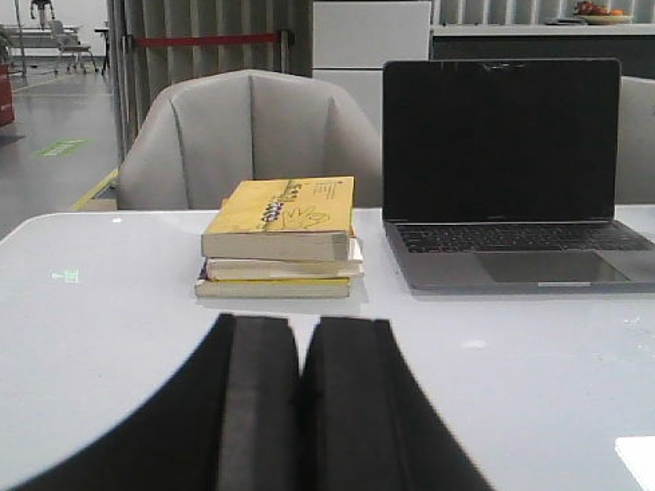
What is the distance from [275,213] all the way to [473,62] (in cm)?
33.2

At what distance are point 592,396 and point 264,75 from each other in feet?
2.97

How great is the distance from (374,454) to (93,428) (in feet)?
1.38

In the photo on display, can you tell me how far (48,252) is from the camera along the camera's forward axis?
777 mm

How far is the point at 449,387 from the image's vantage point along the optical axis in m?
0.51

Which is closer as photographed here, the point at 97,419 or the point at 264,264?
the point at 97,419

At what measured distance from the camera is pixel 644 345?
1.872 feet

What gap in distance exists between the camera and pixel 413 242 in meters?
0.78

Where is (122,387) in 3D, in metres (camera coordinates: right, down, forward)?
(-0.156, 0.108, 0.503)

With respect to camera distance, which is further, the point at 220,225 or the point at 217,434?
the point at 220,225

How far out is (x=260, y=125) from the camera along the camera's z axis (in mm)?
1218

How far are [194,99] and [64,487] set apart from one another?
45.59 inches

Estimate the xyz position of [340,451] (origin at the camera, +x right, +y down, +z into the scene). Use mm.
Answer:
(2, 25, 80)

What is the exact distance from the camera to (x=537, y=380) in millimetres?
517

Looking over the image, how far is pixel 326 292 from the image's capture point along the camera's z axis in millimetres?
652

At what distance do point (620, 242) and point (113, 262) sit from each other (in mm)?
587

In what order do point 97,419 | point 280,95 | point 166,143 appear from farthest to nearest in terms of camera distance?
point 280,95 > point 166,143 > point 97,419

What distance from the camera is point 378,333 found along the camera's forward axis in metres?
0.11

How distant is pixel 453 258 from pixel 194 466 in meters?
0.68

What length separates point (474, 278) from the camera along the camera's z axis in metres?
0.68

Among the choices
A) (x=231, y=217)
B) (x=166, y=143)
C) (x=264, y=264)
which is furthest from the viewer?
(x=166, y=143)

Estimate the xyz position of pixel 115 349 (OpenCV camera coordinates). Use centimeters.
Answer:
(-18.0, 8.8, 55.7)

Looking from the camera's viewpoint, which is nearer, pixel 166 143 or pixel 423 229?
pixel 423 229
